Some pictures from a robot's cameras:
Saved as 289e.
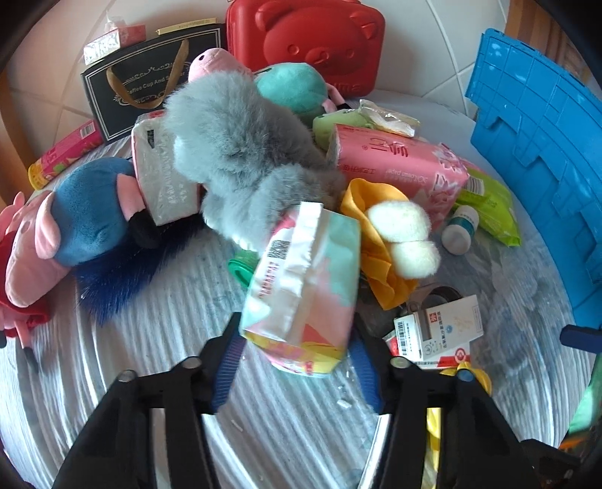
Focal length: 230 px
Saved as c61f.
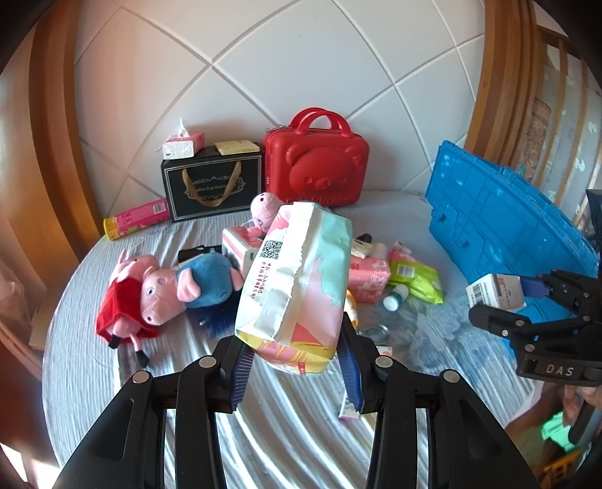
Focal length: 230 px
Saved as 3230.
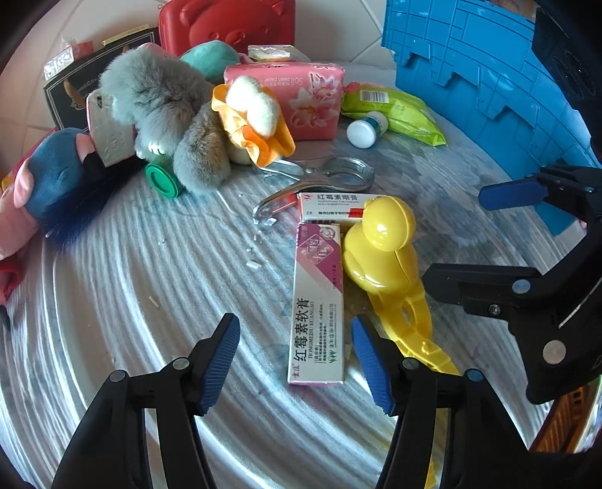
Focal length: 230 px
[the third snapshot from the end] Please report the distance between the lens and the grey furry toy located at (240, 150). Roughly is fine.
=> 11 cm
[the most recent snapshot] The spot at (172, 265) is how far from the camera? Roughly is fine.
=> 15 cm
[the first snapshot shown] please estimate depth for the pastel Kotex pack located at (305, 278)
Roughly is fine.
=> 10 cm
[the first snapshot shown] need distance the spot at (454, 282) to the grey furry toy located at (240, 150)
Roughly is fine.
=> 22 cm
